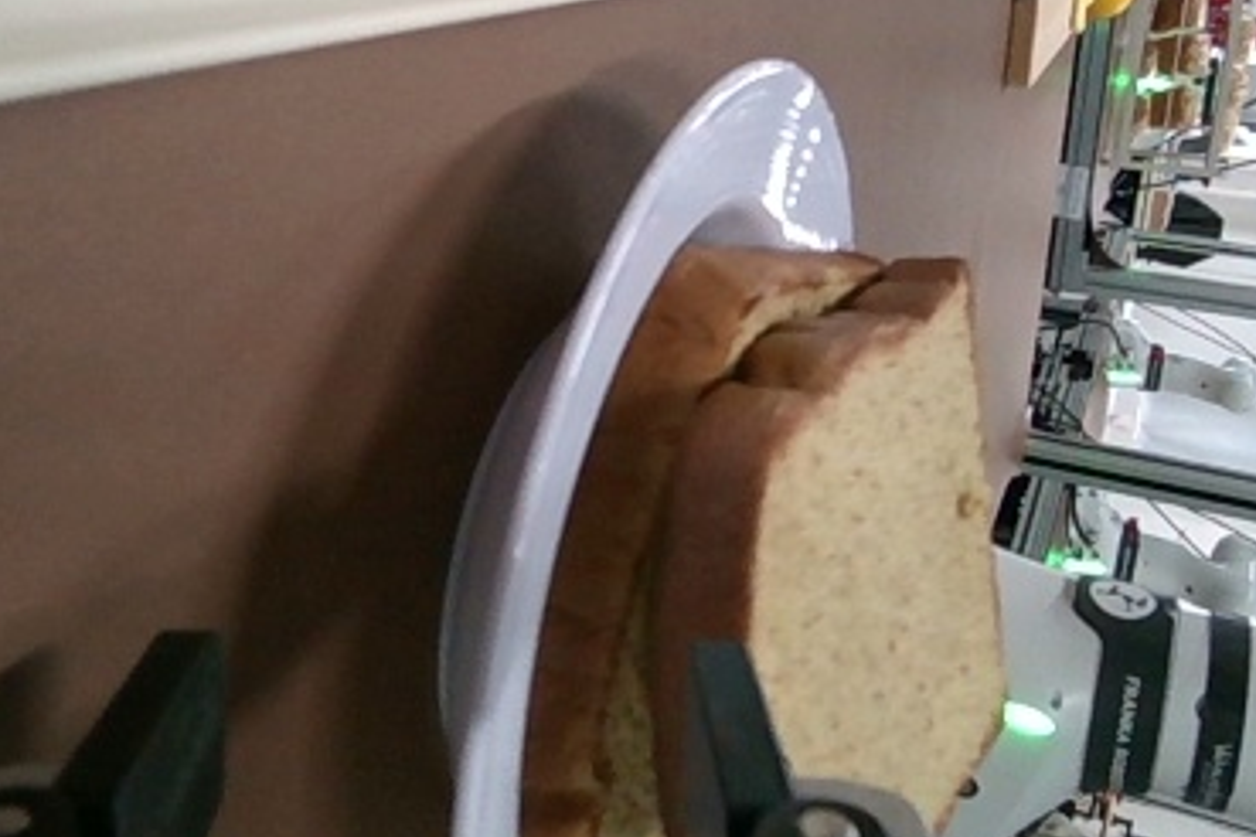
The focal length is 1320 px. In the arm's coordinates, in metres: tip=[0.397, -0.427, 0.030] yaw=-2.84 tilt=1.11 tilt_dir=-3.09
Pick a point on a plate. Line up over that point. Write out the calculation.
Plate: pixel (563, 433)
Spot straight below the gripper: (223, 668)
Gap right in the image ≈ 0.042 m
Gap up in the image ≈ 0.024 m
Image right, in the arm's axes = (cos(yaw), sin(yaw)) = (cos(-2.84), sin(-2.84)) = (-0.955, -0.297)
Image up, in the arm's axes = (-sin(yaw), cos(yaw)) = (0.297, -0.955)
Move = gap right × image right + gap up × image up = 0.042 × (-0.955, -0.297) + 0.024 × (0.297, -0.955) = (-0.033, -0.035) m
Target = tip + move = (0.397, -0.427) + (-0.033, -0.035) = (0.364, -0.462) m
Length of the move = √((-0.033)² + (-0.035)²) = 0.048 m
Lined up before the move (within 0.02 m)? 0.048 ≥ 0.02, so no
